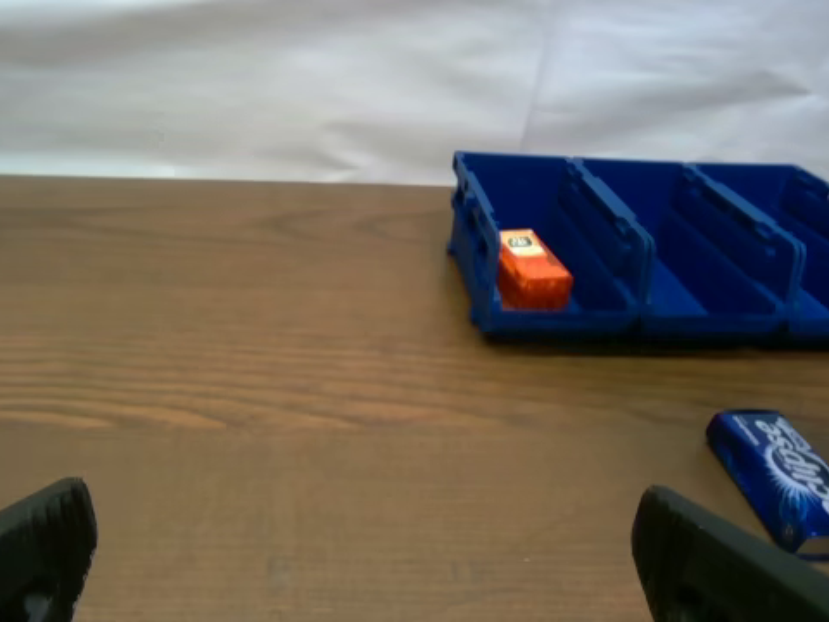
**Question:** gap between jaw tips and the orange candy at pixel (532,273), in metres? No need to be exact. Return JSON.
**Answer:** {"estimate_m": 0.31}

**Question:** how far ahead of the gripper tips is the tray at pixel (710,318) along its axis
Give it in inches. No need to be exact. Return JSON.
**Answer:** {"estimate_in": 11}

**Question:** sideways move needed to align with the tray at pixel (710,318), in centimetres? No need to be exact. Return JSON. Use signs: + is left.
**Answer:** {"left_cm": -22}

